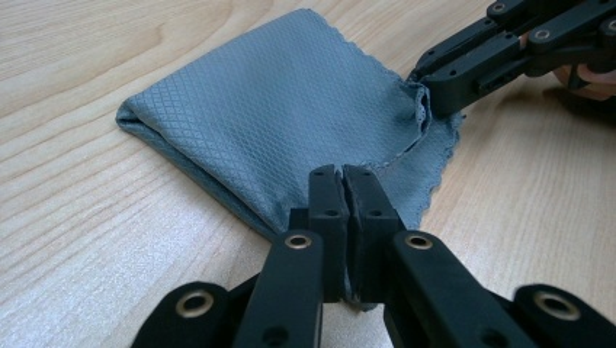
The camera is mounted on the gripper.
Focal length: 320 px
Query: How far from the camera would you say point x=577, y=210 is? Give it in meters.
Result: around 0.153 meters
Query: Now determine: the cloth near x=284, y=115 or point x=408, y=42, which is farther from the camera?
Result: point x=408, y=42
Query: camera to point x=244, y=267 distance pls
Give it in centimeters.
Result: around 10.4 centimeters
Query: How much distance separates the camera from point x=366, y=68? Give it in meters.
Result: around 0.170 meters
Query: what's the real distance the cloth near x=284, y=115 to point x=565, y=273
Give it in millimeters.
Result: around 134 millimeters
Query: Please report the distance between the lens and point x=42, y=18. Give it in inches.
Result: around 6.0 inches
